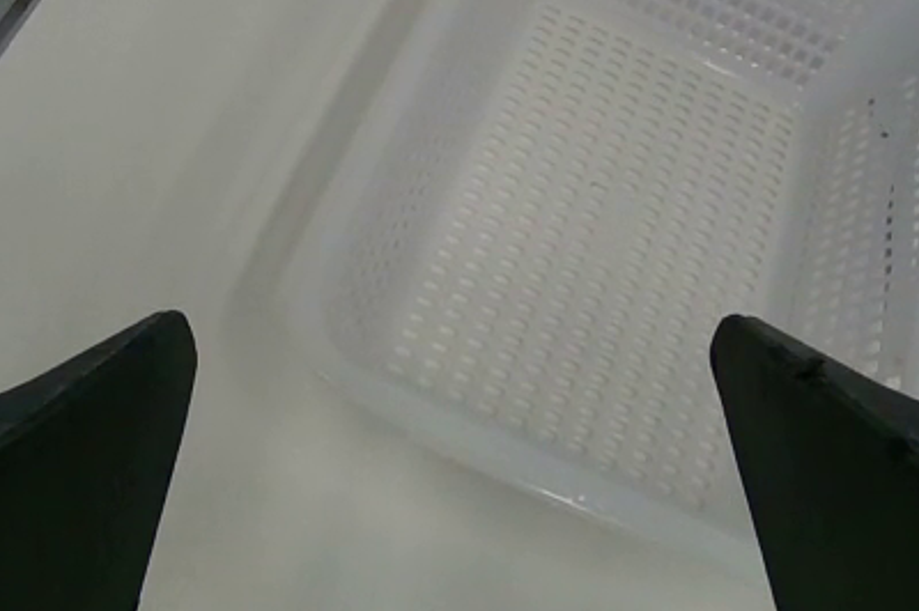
the white basket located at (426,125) from gripper fingertips: 264 millimetres
